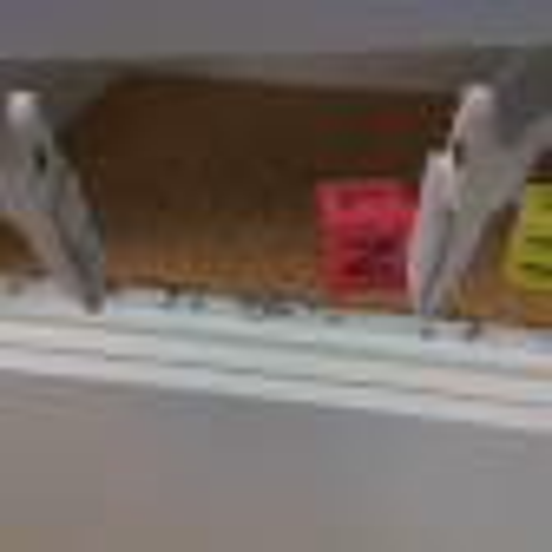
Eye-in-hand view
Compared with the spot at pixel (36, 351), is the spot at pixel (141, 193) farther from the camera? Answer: Yes.
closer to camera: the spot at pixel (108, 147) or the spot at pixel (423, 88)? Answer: spot at pixel (108, 147)
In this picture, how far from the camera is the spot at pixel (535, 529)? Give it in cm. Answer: 27.0
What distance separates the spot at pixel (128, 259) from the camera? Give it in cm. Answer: 30.1
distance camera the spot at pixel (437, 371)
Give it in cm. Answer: 26.2
